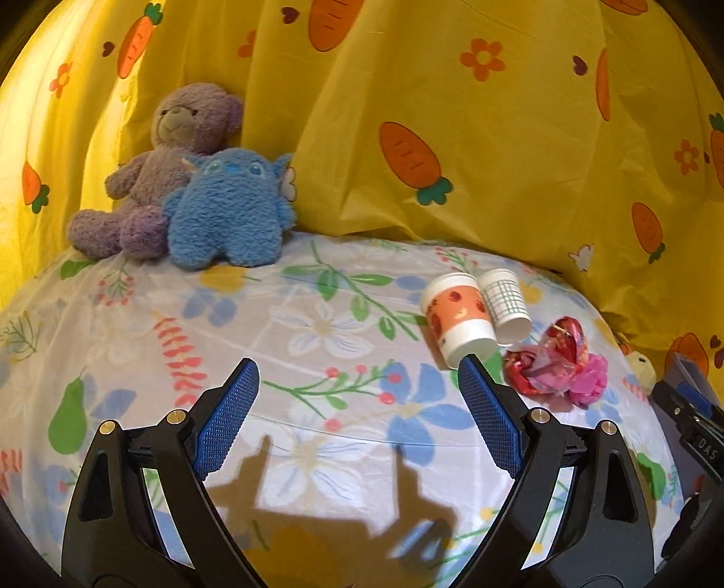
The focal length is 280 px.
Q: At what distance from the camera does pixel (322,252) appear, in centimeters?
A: 39.5 centimeters
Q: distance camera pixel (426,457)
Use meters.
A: 0.173 meters
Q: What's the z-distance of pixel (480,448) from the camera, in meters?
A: 0.180 meters
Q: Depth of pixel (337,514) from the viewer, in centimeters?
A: 13.0 centimeters
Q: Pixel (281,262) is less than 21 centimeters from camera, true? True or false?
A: False
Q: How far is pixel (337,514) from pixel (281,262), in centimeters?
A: 30.6 centimeters
